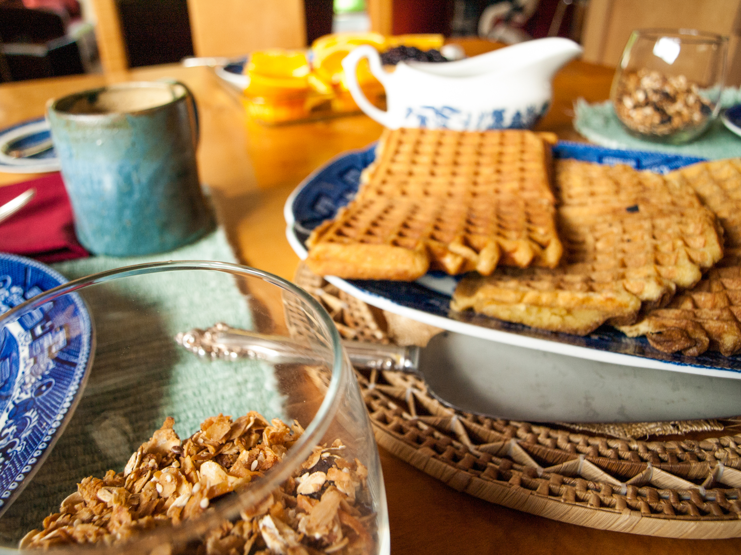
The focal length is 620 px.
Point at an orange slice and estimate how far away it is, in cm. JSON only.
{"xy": [338, 51], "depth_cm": 56.3}
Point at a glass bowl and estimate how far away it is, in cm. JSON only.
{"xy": [669, 83], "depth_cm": 47.4}
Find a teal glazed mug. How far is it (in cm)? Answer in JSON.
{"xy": [131, 167], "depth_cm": 33.7}
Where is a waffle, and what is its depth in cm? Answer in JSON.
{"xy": [604, 254], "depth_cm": 32.3}
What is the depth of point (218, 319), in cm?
26.1
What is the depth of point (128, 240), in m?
0.351
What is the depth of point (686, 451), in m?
0.238
